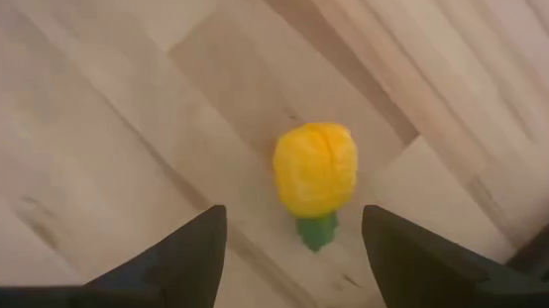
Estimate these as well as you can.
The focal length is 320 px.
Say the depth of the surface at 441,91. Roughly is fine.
0.23 meters
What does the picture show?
A yellow, rounded object with a green stem lies on a wood-patterned surface, with two dark gripper fingers at the bottom edge.
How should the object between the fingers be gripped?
Gently, from both sides
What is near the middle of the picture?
It is a rounded yellow item with a short green stem, like a toy vegetable or flower bud.
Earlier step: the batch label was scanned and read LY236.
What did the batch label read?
The batch label read LY236.
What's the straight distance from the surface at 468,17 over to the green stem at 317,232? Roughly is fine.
0.19 meters
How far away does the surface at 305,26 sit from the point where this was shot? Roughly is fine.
0.22 meters
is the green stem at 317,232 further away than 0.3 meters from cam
nope
